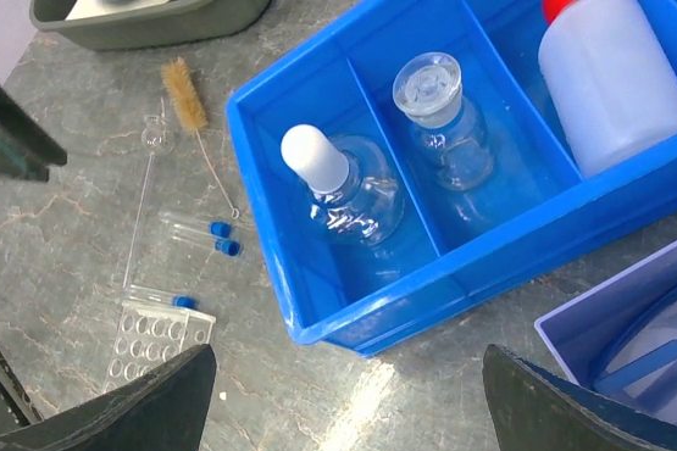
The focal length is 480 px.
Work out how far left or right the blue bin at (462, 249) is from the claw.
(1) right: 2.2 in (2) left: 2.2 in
(1)
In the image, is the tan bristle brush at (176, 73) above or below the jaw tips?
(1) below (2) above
(2)
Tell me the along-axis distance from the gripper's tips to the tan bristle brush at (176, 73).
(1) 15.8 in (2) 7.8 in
(1)
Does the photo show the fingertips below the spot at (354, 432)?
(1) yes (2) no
(2)
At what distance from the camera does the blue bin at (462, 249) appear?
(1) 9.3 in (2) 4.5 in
(1)
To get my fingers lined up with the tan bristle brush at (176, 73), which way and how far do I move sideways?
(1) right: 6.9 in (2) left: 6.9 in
(2)
